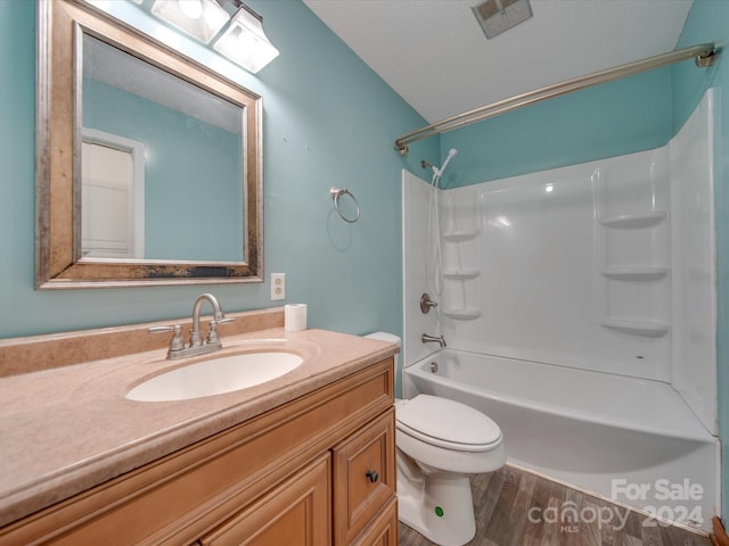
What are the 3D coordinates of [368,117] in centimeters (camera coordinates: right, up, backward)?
(2, 92, -164)

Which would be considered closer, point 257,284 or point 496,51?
point 257,284

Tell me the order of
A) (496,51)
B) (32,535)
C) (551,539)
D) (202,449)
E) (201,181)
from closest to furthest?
(32,535)
(202,449)
(201,181)
(551,539)
(496,51)

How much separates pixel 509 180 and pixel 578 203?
48cm

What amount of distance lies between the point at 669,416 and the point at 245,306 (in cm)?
198

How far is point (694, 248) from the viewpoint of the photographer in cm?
135

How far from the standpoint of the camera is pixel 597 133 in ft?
6.04

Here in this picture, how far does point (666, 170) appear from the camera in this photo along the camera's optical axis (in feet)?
5.35

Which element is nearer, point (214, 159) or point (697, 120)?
point (214, 159)

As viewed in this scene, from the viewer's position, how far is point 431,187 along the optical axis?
224 centimetres

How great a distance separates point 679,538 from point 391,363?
4.81 ft

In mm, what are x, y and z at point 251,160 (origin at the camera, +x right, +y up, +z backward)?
(-433, 428, -1054)

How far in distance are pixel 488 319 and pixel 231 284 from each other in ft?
6.31

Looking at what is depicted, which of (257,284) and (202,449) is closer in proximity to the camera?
(202,449)

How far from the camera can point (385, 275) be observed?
1751mm

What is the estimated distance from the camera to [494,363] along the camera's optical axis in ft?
6.93

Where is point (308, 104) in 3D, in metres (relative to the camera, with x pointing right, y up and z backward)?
(-0.26, 0.79, -1.28)

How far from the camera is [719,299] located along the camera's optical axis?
45.5 inches

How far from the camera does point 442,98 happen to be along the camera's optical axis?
1.97 metres

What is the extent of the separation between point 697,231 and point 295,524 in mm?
2006

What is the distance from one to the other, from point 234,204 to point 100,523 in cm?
90

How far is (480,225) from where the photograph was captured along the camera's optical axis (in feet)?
7.36

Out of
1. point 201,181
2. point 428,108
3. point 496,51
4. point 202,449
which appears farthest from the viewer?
point 428,108
